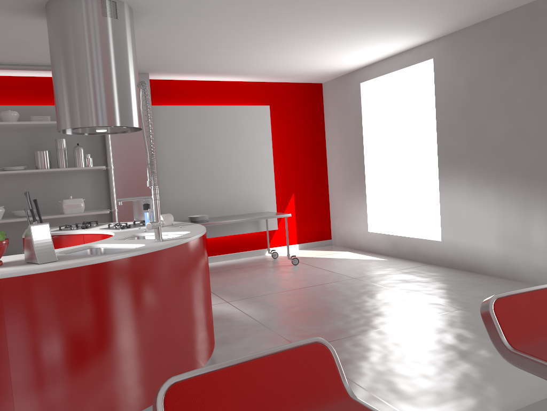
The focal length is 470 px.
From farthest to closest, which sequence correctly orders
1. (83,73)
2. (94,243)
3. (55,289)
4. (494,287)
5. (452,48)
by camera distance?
(452,48), (494,287), (83,73), (94,243), (55,289)

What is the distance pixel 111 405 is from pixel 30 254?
2.61 feet

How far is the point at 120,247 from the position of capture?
2.67 m

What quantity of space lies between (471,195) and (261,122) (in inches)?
121

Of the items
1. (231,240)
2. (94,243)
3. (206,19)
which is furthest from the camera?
(231,240)

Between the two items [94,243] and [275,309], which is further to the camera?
[275,309]

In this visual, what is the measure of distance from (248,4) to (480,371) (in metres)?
3.15

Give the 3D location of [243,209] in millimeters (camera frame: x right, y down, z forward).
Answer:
(-428, 57, 6716)

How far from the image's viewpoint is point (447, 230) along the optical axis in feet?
17.8

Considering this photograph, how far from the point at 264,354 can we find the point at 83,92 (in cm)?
307

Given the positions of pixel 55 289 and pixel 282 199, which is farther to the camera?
pixel 282 199

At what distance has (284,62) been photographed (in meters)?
5.98

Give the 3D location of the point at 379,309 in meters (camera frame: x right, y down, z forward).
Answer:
(0.91, 0.89, 4.07)

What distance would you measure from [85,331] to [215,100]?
16.8 feet

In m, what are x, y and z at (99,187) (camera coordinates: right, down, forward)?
(-2.16, -0.22, 5.89)

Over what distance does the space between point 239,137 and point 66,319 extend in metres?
4.82

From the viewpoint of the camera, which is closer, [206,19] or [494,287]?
[206,19]

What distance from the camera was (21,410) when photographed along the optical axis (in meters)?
2.01

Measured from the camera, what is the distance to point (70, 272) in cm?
210

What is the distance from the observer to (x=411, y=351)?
3.09m

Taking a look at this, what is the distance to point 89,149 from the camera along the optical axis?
5.82 meters

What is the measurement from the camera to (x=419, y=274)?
525 centimetres

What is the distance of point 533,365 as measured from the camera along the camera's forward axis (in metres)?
1.11
